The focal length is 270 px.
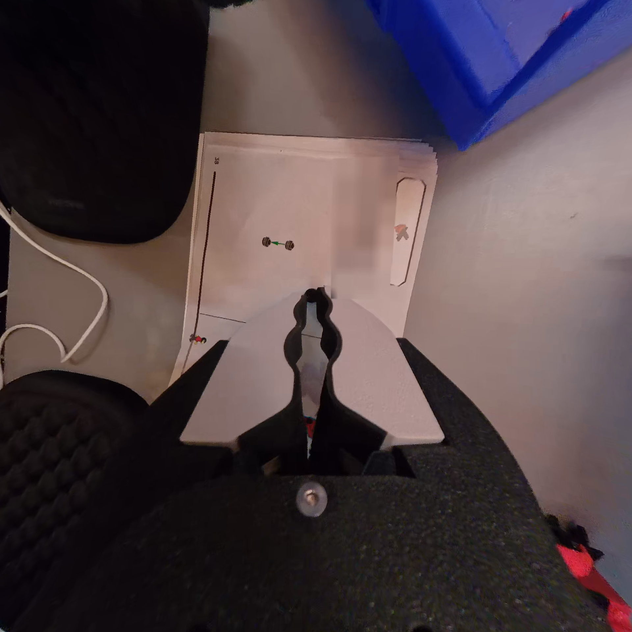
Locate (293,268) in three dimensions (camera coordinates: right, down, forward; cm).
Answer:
(-1.3, -2.7, 15.0)

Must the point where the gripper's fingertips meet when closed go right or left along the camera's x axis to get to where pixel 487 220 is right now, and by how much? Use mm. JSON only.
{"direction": "right", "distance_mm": 87}

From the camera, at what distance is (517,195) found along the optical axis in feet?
0.43

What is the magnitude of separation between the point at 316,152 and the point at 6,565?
1.056 feet

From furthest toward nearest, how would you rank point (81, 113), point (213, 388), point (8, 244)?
1. point (8, 244)
2. point (81, 113)
3. point (213, 388)

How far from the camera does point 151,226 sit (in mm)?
157

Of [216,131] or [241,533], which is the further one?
[216,131]

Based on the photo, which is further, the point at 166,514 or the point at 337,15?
the point at 337,15

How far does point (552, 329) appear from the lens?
131mm

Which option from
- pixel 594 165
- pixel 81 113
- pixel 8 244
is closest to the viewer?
pixel 594 165

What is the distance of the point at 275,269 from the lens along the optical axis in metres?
0.15

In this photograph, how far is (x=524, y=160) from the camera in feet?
0.42

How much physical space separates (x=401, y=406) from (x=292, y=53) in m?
0.19

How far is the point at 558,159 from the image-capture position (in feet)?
0.42

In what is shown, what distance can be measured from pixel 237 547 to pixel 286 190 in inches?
5.96

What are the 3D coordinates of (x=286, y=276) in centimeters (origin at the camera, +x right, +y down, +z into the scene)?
(-1.7, -2.3, 15.1)

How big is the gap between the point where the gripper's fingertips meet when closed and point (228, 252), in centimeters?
5.9

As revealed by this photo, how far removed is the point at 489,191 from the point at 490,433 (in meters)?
0.12

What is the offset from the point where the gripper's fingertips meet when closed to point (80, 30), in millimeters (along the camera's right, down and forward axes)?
(-127, -145, 0)

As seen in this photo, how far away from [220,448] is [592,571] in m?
0.19

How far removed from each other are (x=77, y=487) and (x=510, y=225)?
0.28 meters

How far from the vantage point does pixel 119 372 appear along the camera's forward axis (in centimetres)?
17.3

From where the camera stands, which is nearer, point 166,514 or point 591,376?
point 166,514

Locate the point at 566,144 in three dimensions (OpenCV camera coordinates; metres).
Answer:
(0.119, -0.081, 0.126)

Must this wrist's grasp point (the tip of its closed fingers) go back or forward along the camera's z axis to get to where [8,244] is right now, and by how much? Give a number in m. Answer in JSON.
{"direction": "forward", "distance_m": 0.038}

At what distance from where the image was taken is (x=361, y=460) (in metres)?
0.07

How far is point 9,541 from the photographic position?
169 millimetres
